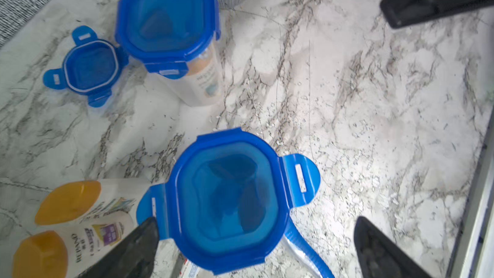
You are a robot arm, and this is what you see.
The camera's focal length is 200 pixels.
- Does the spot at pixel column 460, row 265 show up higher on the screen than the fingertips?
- No.
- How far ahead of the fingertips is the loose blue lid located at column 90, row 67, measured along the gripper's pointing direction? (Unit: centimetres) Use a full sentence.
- Projected onto the approach axis, the distance from the fingertips to the loose blue lid located at column 90, row 67 comes to 23.6 centimetres.
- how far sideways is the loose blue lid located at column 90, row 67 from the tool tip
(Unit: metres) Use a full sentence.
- The arm's lateral step to align the jaws with the loose blue lid located at column 90, row 67 is 0.239 metres left.
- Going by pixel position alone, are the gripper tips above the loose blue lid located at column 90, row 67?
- No.
